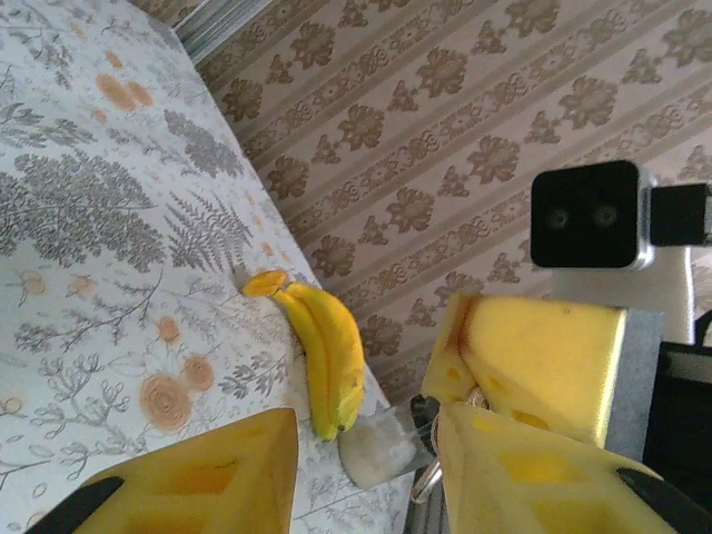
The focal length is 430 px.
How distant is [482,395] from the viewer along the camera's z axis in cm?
10.6

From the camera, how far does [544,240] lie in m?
0.178

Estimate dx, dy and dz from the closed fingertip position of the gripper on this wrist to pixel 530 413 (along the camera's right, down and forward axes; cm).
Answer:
(3.7, -0.1, 0.4)

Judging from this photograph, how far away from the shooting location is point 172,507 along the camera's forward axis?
0.193ft

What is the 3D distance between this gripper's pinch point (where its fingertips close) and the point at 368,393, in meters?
0.496

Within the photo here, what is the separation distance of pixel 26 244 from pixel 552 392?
290 mm

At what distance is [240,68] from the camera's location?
2.195 ft

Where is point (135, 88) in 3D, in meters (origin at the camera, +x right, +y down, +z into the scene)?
(-0.235, -0.188, 0.450)

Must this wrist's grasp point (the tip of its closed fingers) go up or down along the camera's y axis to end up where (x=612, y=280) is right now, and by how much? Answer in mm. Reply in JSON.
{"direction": "up", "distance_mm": 29}

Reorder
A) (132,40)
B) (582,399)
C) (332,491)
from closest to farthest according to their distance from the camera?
1. (582,399)
2. (332,491)
3. (132,40)

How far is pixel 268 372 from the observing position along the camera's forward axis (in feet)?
1.313

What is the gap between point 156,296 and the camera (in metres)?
0.324

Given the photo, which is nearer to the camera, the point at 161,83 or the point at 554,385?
the point at 554,385

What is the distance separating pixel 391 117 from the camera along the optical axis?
621 mm

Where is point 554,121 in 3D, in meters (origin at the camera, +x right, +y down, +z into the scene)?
(0.259, -0.194, 0.572)

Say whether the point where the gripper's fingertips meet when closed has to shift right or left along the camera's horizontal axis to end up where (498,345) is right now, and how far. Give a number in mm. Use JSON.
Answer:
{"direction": "right", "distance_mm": 30}

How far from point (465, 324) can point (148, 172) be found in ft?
1.245

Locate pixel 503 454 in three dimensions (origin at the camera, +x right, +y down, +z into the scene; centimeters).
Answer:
(2.3, 3.0, 7.0)

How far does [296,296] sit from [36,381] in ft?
0.879

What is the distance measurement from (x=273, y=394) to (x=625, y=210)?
320 millimetres

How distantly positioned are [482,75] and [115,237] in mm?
500

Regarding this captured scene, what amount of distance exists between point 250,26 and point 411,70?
260 mm

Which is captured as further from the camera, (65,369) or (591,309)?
(65,369)

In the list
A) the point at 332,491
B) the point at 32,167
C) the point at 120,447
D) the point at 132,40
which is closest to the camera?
the point at 120,447

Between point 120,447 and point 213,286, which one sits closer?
point 120,447

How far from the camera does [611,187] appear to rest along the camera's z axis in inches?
6.40

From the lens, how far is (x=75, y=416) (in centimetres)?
22.7
